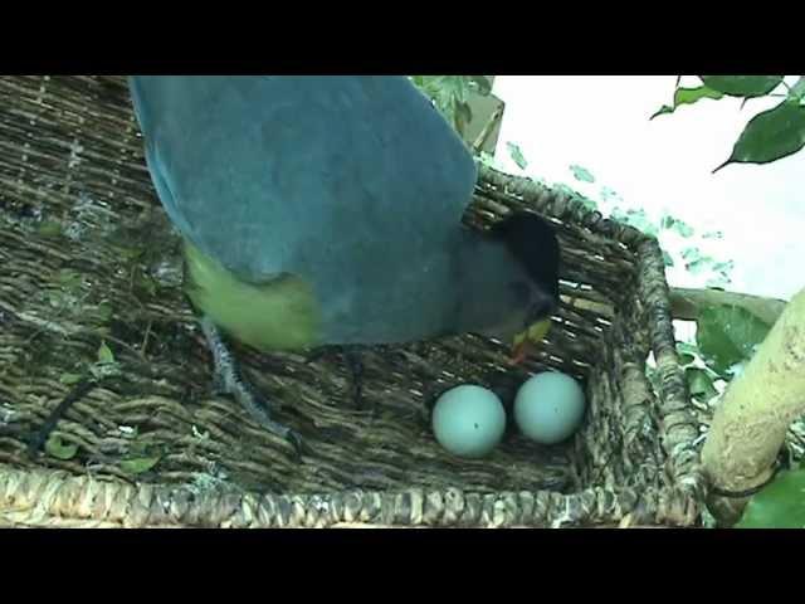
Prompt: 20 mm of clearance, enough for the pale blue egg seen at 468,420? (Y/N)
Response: N

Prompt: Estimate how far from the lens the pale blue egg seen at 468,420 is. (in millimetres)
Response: 1015 mm

